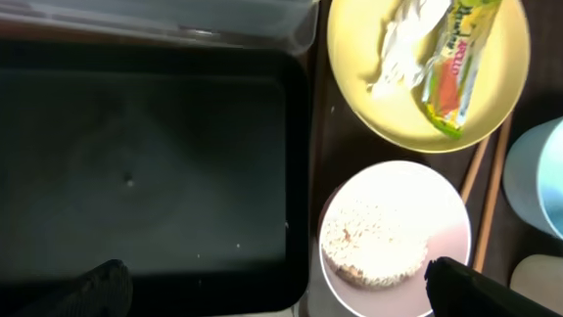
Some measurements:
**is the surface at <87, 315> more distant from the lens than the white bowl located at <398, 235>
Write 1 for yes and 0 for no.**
0

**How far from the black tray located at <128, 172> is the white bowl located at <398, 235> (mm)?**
The distance is about 230 millimeters.

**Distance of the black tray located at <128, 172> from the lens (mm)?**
It's 243 millimeters away.

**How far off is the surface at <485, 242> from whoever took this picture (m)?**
It's 0.293 meters away.

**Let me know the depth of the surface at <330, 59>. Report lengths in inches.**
Approximately 9.9 inches.

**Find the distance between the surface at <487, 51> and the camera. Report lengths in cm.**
The surface at <487, 51> sits about 29.4 centimeters away.

